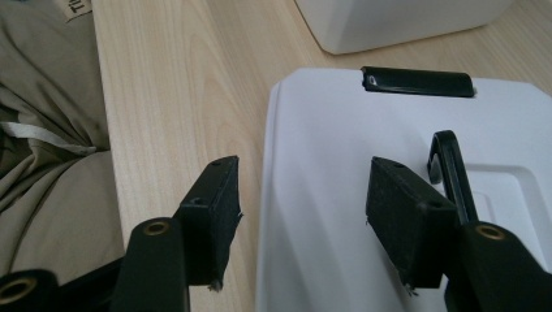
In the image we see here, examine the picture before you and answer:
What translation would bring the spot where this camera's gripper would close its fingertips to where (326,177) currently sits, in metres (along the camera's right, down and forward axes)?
(0.017, 0.004, 0.032)

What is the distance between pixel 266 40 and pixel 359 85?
88 millimetres

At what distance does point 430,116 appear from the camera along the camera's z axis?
0.161 meters

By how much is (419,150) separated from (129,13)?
229mm

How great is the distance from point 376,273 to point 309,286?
0.103 ft

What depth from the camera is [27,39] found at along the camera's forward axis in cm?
29.0

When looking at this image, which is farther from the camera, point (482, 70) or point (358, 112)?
point (482, 70)

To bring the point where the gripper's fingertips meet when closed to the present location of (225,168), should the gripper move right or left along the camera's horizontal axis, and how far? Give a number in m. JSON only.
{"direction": "left", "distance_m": 0.025}

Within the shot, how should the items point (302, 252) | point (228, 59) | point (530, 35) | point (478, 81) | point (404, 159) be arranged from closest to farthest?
point (302, 252) → point (404, 159) → point (478, 81) → point (228, 59) → point (530, 35)

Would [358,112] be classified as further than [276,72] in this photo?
No

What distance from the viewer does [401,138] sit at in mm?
155

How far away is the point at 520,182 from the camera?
15.4cm

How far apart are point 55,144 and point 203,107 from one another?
0.199 meters

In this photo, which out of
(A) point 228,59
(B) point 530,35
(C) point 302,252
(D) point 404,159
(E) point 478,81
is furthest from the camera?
(B) point 530,35

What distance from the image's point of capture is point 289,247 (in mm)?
130

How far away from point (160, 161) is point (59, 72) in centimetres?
22.1

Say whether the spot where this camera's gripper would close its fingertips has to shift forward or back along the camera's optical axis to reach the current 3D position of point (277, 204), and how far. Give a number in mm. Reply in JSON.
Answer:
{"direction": "forward", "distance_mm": 26}

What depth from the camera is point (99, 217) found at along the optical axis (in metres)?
0.238

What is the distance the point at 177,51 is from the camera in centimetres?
20.6

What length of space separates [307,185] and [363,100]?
0.202 ft

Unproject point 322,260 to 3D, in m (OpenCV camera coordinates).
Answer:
(0.021, 0.048, 0.128)

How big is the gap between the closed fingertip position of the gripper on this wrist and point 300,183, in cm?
3.1

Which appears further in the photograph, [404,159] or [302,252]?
[404,159]

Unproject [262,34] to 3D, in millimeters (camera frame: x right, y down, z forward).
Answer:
(-10, -94, 218)

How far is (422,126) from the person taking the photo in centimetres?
15.8

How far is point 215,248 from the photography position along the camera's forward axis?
7.4 centimetres

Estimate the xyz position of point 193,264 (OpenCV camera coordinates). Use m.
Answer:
(-0.021, 0.028, 0.074)
